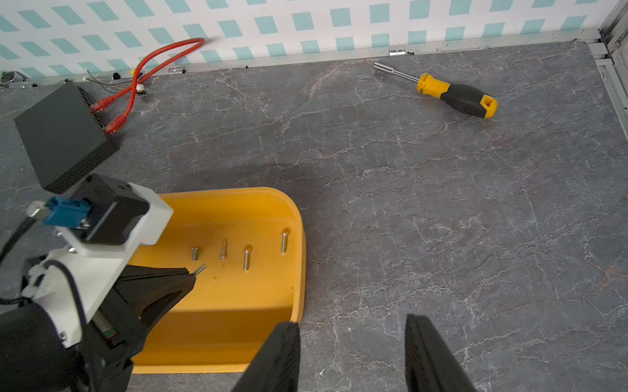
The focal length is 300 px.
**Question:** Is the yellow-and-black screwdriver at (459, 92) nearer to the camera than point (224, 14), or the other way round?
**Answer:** The yellow-and-black screwdriver at (459, 92)

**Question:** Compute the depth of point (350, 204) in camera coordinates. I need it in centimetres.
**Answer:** 38.6 cm

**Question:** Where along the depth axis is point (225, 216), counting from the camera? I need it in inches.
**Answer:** 15.9 in

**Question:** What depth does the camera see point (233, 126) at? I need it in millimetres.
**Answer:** 472 mm

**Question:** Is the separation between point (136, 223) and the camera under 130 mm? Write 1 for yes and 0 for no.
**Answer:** 0

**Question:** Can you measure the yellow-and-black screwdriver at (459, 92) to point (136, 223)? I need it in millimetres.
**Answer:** 379 mm

